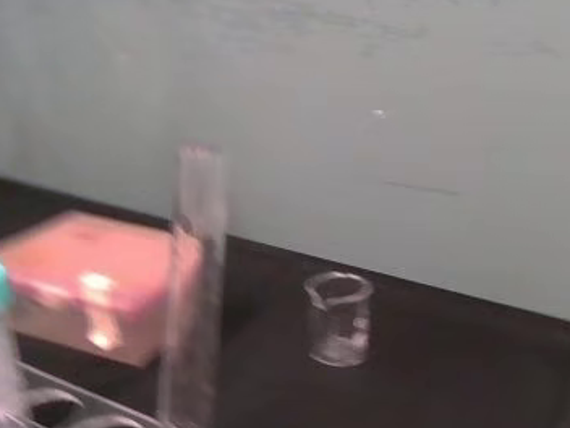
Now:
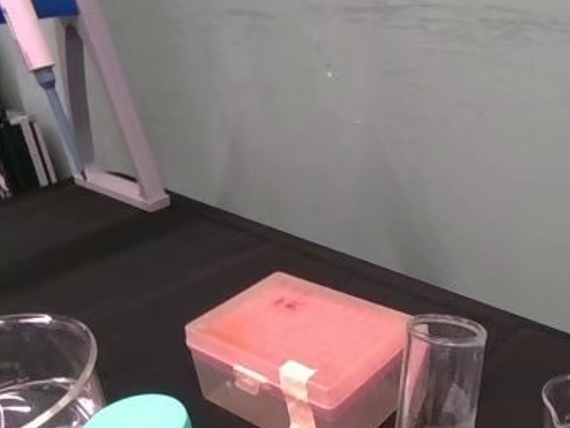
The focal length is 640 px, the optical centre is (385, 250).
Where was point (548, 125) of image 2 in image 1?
[329, 106]
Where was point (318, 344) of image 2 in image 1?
[116, 264]
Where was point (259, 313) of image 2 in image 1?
[59, 245]
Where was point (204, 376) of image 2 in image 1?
hidden
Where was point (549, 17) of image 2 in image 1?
[326, 10]
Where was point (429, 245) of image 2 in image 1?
[229, 222]
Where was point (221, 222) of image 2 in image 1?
[12, 190]
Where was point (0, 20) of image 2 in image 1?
out of view
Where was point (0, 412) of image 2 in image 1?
out of view
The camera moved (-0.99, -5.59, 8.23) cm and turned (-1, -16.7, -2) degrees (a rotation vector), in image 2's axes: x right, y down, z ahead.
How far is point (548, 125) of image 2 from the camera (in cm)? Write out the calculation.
Match in image 1: (329, 106)
Lens distortion: small
Corrected for the turn = (329, 106) rotated by (1, 16.7, 2) degrees = (523, 93)
Disparity in y = 93 - 125 = -32 px
Pixels from centre = 93 - 250 = -157 px
Depth = (focal length · move down - pixels from centre · move ahead) / disparity = (640 · (-5.59) - (-157) · 8.23) / (-32) = (-3577.6 - (-1292.11)) / (-32) = -2285.49 / (-32) = 71.4 cm
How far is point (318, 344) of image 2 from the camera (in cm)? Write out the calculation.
Match in image 1: (116, 264)
Lens distortion: small
Corrected for the turn = (116, 264) rotated by (1, 16.7, 2) degrees = (317, 247)
Disparity in y = 247 - 344 = -97 px
Pixels from centre = 247 - 250 = -3 px
Depth = (focal length · move down - pixels from centre · move ahead) / disparity = (640 · (-5.59) - (-3) · 8.23) / (-97) = (-3577.6 - (-24.69)) / (-97) = -3552.91 / (-97) = 36.6 cm
